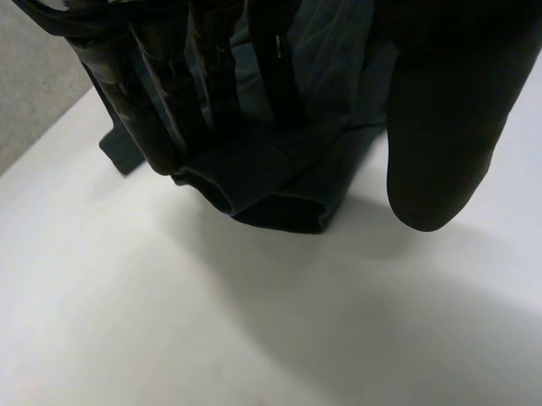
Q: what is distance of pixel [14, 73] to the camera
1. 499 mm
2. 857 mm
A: 1
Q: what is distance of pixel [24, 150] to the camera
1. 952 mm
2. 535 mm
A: 2
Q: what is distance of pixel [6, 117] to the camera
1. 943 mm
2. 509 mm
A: 2
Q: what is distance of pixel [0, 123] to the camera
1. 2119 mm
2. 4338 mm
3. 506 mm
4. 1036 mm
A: 3
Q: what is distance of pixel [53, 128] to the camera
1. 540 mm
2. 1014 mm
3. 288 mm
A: 1
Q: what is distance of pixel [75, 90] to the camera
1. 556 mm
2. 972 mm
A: 1
